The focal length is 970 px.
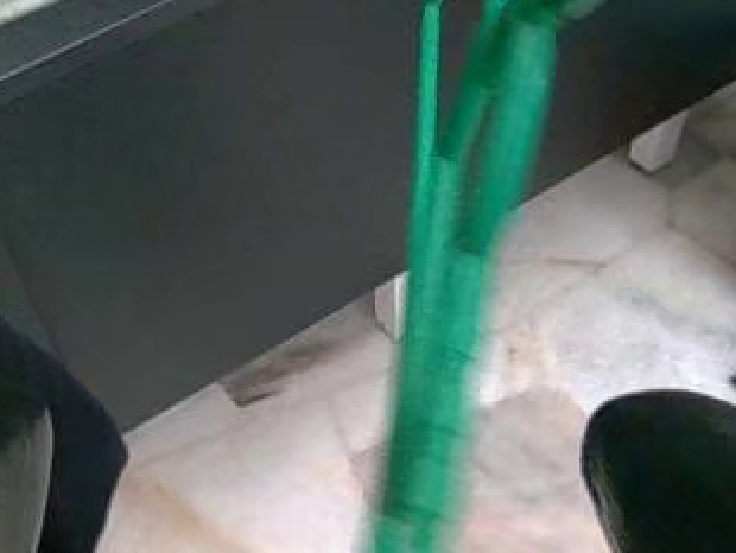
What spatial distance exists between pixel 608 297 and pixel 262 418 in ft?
1.230

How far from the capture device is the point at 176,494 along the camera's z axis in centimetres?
90.5

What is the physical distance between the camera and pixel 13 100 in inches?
17.61

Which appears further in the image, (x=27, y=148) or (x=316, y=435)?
(x=316, y=435)

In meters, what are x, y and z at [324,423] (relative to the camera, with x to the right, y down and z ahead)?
(-0.040, 0.146, 0.948)

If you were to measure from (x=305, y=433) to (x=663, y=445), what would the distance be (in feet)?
2.856

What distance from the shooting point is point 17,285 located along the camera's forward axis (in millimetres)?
524

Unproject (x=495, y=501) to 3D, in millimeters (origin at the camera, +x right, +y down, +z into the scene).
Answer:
(117, 207, 891)

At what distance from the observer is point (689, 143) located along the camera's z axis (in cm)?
116.4

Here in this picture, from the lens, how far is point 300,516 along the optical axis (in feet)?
2.912

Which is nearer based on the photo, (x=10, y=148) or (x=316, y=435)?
(x=10, y=148)

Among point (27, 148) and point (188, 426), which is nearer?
point (27, 148)

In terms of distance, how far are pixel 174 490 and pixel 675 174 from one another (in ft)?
2.130

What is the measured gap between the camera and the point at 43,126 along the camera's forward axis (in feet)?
1.534

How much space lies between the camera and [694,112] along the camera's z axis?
1.196 meters

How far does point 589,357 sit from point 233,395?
353mm

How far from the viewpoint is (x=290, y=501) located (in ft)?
2.942
